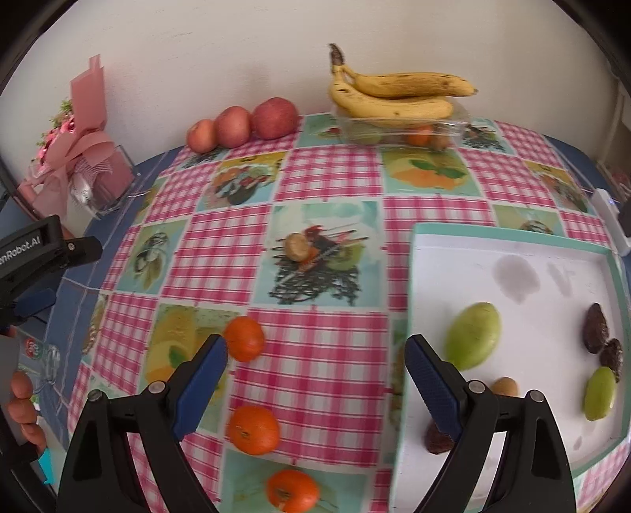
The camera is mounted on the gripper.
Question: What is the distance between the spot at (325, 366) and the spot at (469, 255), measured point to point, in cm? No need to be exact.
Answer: 16 centimetres

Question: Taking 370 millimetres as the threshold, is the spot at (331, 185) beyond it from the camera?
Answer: no

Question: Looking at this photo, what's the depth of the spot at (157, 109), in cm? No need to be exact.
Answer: 38 centimetres

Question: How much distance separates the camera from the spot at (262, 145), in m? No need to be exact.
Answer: 0.36 metres

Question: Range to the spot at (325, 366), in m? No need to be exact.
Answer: 0.17 metres

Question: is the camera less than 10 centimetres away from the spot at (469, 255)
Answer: no

